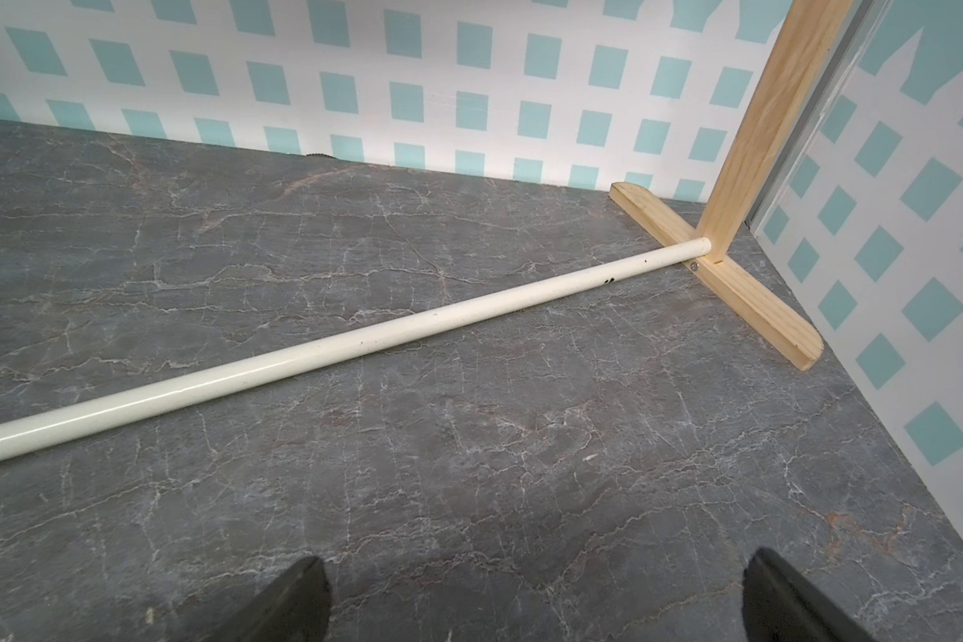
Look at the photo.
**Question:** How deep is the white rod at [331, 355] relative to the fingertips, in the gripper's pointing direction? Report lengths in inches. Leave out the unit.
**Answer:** 6

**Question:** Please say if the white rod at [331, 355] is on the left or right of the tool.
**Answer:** left

